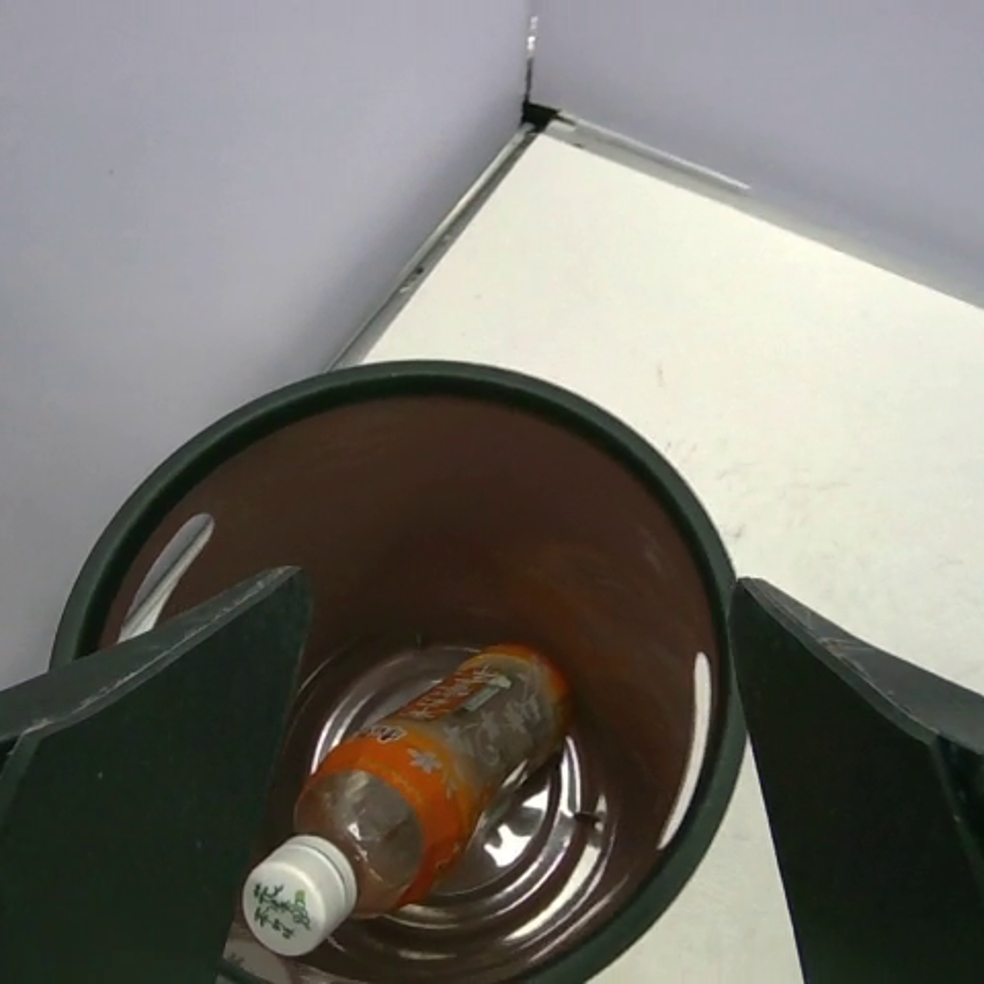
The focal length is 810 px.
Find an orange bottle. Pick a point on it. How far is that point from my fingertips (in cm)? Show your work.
Where the fingertips would meet: at (515, 594), depth ≈ 14.9 cm
Orange bottle: at (394, 804), depth ≈ 26.2 cm
Ahead = object depth - fingertip depth = 26.2 - 14.9 = 11.3 cm
Right of the fingertips ≈ -4.3 cm
Down from the fingertips ≈ 8.2 cm
Total distance = √(ahead² + right² + down²) = √(11.3² + (-4.3)² + 8.2²) = 14.6 cm
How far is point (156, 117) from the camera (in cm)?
37.6
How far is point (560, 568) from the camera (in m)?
0.34
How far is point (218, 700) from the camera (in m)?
0.11
